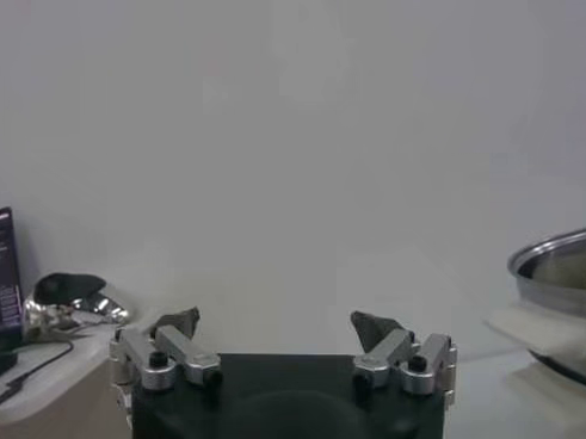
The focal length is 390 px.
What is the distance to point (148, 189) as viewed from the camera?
712 millimetres

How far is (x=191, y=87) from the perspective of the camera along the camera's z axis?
2.296 ft

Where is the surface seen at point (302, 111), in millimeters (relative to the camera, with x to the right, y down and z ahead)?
(15, -188, 689)

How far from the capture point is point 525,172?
0.670 meters

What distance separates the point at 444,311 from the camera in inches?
27.04

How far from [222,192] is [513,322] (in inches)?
19.71

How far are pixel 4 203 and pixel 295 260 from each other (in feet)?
1.926

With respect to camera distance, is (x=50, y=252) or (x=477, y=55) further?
(x=50, y=252)

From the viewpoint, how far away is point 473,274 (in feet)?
2.237

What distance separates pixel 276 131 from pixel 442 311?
42.1 centimetres

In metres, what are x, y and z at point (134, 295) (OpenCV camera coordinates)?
(-0.301, 0.143, 0.720)

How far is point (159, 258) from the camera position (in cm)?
71.5

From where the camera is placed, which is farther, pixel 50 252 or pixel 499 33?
pixel 50 252

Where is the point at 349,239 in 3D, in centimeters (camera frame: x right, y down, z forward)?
(9.6, 3.4, 69.3)

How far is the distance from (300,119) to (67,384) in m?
0.524

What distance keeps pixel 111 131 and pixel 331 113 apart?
0.408 meters

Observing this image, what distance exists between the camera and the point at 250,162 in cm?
69.9

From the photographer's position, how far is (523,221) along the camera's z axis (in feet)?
2.209

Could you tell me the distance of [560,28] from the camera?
0.657m

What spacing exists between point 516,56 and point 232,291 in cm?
61.8
